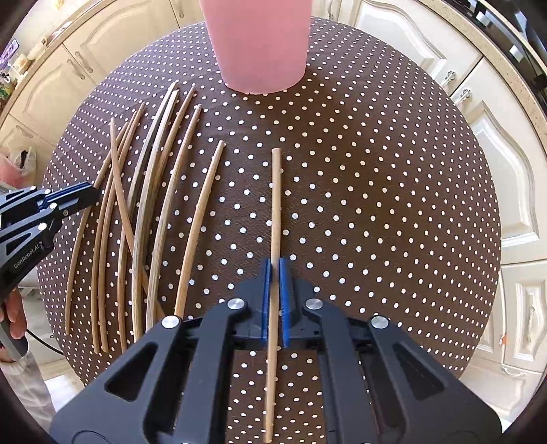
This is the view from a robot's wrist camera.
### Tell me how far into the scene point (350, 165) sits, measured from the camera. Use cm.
13.6 cm

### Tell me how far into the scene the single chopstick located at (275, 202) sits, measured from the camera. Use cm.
13.0 cm

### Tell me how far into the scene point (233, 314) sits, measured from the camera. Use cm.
6.8 cm

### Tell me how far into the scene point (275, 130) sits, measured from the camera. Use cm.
14.1 cm

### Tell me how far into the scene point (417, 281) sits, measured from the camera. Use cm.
12.0 cm

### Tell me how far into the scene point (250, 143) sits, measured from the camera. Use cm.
14.0 cm

